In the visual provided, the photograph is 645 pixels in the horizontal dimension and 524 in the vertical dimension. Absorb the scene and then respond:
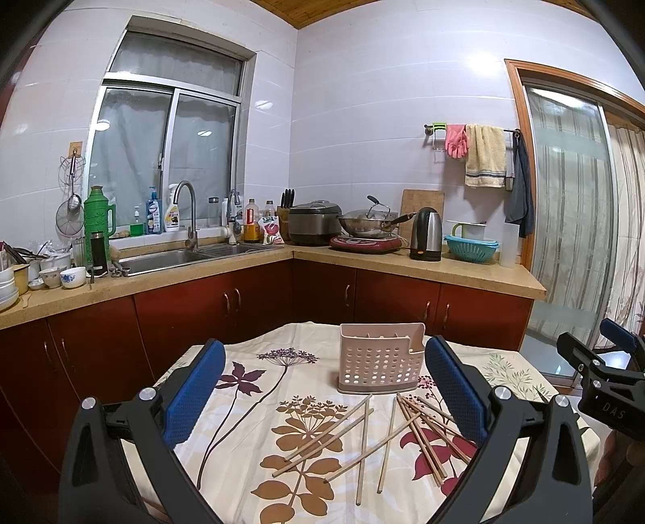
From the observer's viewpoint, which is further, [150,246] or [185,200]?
[185,200]

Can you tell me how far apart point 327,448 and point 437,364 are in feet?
1.18

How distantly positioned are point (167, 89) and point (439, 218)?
176.9cm

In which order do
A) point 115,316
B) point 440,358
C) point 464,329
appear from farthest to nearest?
point 464,329, point 115,316, point 440,358

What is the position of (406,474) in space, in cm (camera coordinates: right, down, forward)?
(13.2, 32.2, 27.5)

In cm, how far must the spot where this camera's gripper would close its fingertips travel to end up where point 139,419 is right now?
9.9

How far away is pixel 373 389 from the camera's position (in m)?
0.49

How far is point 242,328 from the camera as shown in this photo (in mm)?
1012

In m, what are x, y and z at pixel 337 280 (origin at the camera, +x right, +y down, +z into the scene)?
(0.060, 0.042, 1.109)

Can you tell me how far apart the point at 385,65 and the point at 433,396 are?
188.8cm

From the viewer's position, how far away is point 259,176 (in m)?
1.65

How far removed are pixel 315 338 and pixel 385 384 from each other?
326mm

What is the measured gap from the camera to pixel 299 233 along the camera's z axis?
4.366ft

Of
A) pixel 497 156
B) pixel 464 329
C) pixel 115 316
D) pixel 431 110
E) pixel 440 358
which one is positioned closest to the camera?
pixel 440 358

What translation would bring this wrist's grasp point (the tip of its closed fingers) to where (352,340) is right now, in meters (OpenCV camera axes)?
(0.055, 0.097, 0.328)

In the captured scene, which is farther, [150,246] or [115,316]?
[150,246]

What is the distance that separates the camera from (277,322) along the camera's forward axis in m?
1.20

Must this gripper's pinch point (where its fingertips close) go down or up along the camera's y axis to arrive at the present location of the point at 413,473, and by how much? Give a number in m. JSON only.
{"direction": "down", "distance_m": 0.287}

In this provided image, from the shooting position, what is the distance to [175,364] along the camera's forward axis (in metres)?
0.54

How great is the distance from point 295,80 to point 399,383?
7.519 ft

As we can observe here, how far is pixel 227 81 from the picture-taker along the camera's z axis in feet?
4.62

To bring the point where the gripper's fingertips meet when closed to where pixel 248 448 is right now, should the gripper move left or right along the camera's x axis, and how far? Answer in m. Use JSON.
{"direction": "left", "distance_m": 0.128}

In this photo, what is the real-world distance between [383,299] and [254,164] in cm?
129.6

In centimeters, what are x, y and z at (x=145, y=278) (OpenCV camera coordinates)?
(-56.9, 2.2, 63.7)

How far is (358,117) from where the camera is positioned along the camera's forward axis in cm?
145.1

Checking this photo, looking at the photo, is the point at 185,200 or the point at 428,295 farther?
the point at 185,200

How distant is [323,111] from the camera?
1590 millimetres
